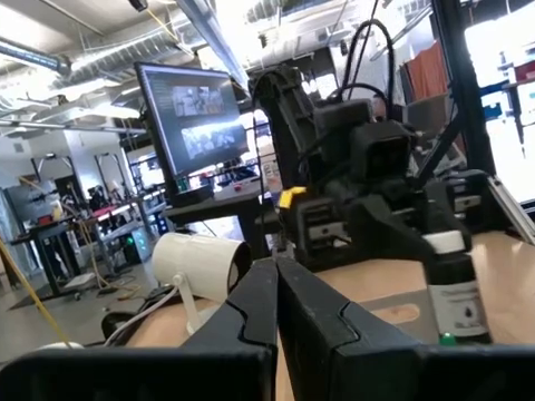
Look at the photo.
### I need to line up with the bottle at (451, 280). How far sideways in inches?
right 5.7

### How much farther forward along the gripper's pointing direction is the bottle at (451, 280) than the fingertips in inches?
5.1

